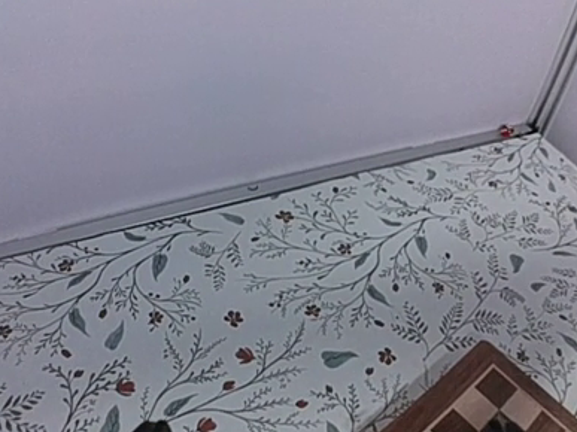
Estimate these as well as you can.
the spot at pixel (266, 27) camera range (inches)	18.7
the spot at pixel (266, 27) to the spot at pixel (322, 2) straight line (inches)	2.6
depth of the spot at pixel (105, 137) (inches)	18.7
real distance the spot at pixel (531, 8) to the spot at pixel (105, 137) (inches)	23.5
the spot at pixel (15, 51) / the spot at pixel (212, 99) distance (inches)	8.0
